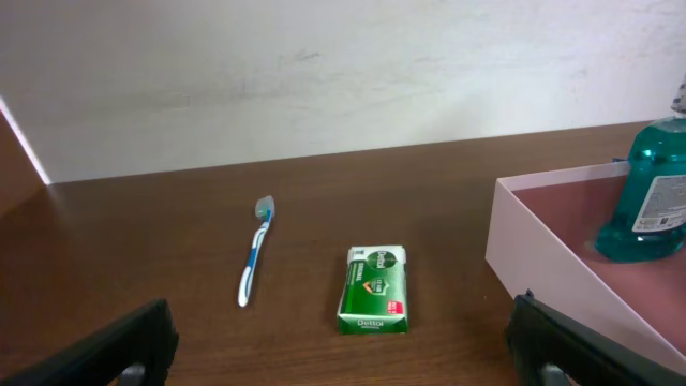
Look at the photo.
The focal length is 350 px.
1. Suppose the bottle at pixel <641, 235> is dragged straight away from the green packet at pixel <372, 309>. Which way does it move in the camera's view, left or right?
right
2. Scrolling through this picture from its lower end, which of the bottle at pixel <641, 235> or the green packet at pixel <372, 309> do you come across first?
the green packet
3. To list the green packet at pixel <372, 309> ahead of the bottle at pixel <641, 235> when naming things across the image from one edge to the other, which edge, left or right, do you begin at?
left
